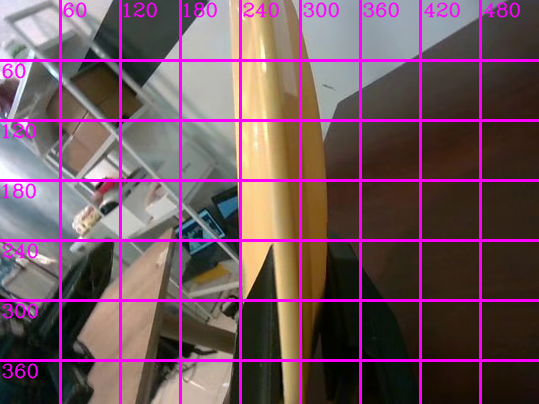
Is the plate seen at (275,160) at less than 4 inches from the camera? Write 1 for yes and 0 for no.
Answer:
1
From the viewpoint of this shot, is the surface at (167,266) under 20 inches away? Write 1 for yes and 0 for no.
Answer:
0
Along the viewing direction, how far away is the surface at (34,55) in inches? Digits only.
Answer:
41.4
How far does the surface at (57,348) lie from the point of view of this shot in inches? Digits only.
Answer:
9.7
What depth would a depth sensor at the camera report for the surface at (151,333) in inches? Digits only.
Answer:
18.3
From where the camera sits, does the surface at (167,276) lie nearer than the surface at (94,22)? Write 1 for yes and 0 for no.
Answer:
1
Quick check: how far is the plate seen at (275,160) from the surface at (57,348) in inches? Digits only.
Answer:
10.5
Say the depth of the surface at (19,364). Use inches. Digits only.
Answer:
8.9
